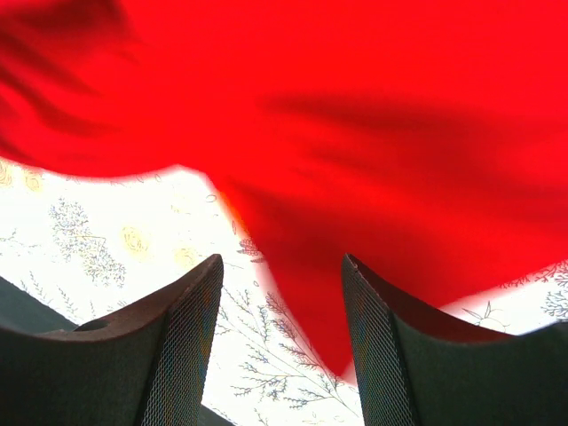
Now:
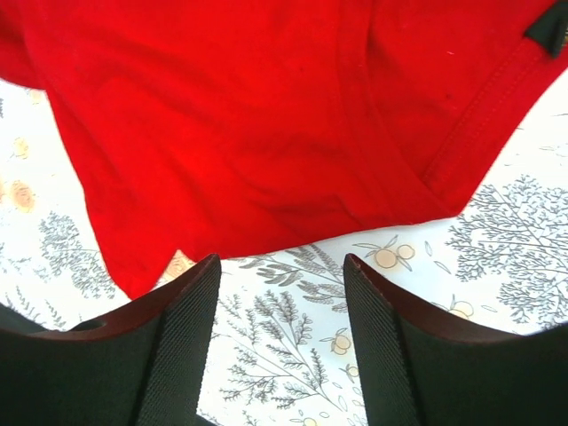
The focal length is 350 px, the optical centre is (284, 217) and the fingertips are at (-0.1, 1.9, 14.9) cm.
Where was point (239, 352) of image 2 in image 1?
[250, 349]
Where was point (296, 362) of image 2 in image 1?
[311, 363]
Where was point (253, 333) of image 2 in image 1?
[265, 330]
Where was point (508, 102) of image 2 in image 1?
out of view
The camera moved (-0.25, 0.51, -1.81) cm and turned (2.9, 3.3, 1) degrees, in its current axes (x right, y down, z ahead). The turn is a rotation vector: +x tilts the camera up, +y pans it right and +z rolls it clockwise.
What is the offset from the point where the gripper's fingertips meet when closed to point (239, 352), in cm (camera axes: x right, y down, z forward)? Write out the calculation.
Same point in image 1: (250, 349)
Lens distortion: small
Without the rotation = (250, 349) rotated by (-2.9, -3.3, -1) degrees = (231, 371)
Parallax in y = 371 - 352 = 19 px
Pixels from centre = 371 - 217 = 154 px
Depth = (focal length * move down - pixels from centre * move ahead) / parallax = (350 * 0.51 - 154 * (-1.81)) / 19 = (178.5 - (-278.74)) / 19 = 457.24 / 19 = 24.1 cm
Right of the camera = (x - centre x) * depth / focal length = (239 - 284) * 24.1 / 350 = -3.1 cm
Down from the camera = (y - centre y) * depth / focal length = (352 - 217) * 24.1 / 350 = 9.3 cm
From the fingertips = (right, down, depth) - fingertips = (-3.1, 9.3, 24.1) - (-0.1, 1.9, 14.9) = (-3.0, 7.4, 9.2) cm
Is that point where the fingertips would close? no
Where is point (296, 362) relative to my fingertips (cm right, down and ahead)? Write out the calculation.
Same point in image 1: (311, 363)
Lens distortion: small
Without the rotation = (311, 363) rotated by (-2.9, -3.3, -1) degrees = (294, 383)
Parallax in y = 383 - 362 = 21 px
Pixels from centre = 383 - 217 = 166 px
Depth = (focal length * move down - pixels from centre * move ahead) / parallax = (350 * 0.51 - 166 * (-1.81)) / 21 = (178.5 - (-300.46)) / 21 = 478.96 / 21 = 22.8 cm
Right of the camera = (x - centre x) * depth / focal length = (296 - 284) * 22.8 / 350 = 0.8 cm
Down from the camera = (y - centre y) * depth / focal length = (362 - 217) * 22.8 / 350 = 9.4 cm
From the fingertips = (right, down, depth) - fingertips = (0.8, 9.4, 22.8) - (-0.1, 1.9, 14.9) = (0.9, 7.5, 7.9) cm
Is that point where the fingertips would close? no
